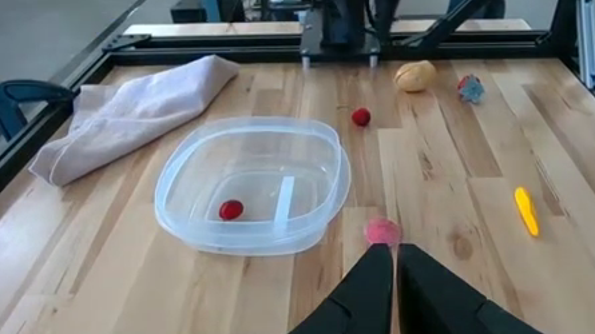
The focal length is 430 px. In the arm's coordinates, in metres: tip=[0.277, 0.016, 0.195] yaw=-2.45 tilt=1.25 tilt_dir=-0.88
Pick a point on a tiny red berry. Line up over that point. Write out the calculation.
Tiny red berry: at (231, 207)
Where the gripper would land: below the image
Error right in the image: about -0.140 m
Error up in the image: about 0.250 m
Image right, in the arm's axes = (cos(yaw), sin(yaw)) = (cos(-2.45), sin(-2.45)) = (-0.770, -0.638)
Image up, in the arm's axes = (-sin(yaw), cos(yaw)) = (0.638, -0.770)
Move = error right * image right + error up * image up = -0.140 * (-0.770, -0.638) + 0.250 * (0.638, -0.770) = (0.267, -0.103) m
New position = tip + move = (0.277, 0.016) + (0.267, -0.103) = (0.544, -0.087) m
Length of the move = sqrt(0.267^2 + (-0.103)^2) = 0.286 m
Lined up before the move (within 0.02 m)? 0.286 >= 0.02, so no
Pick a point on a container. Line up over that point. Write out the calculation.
Container: at (268, 162)
Where the gripper would land: below the image
Error right in the image: about -0.120 m
Error up in the image: about 0.335 m
Image right, in the arm's axes = (cos(yaw), sin(yaw)) = (cos(-2.45), sin(-2.45)) = (-0.770, -0.638)
Image up, in the arm's axes = (-sin(yaw), cos(yaw)) = (0.638, -0.770)
Move = error right * image right + error up * image up = -0.120 * (-0.770, -0.638) + 0.335 * (0.638, -0.770) = (0.306, -0.181) m
New position = tip + move = (0.277, 0.016) + (0.306, -0.181) = (0.583, -0.165) m
Length of the move = sqrt(0.306^2 + (-0.181)^2) = 0.356 m
Lined up before the move (within 0.02 m)? 0.356 >= 0.02, so no
